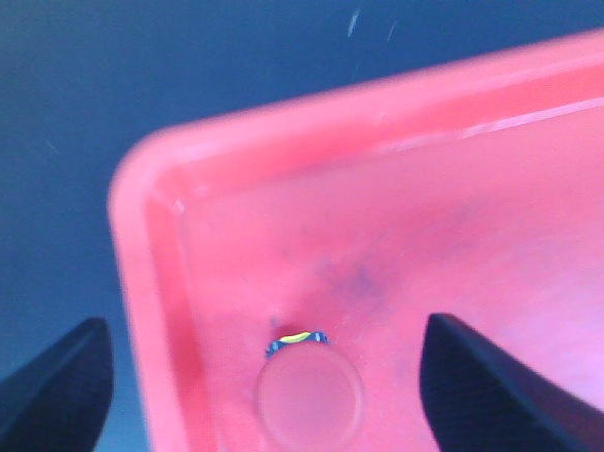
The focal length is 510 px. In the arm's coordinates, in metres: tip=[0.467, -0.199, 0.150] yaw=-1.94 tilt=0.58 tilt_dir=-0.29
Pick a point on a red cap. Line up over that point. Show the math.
Red cap: pixel (311, 401)
Spot straight below the gripper: (275, 341)
Gap right in the image ~ 0.013 m
Gap up in the image ~ -0.020 m
Image right, in the arm's axes = (cos(yaw), sin(yaw)) = (cos(-1.94), sin(-1.94)) = (-0.361, -0.933)
Image up, in the arm's axes = (-sin(yaw), cos(yaw)) = (0.933, -0.361)
Move = gap right * image right + gap up * image up = 0.013 * (-0.361, -0.933) + (-0.020) * (0.933, -0.361) = (-0.023, -0.005) m
Goal = tip + move = (0.467, -0.199) + (-0.023, -0.005) = (0.444, -0.204) m
Length of the move = sqrt((-0.023)**2 + (-0.005)**2) = 0.024 m
Lined up before moving (within 0.02 m)? 0.024 >= 0.02, so no
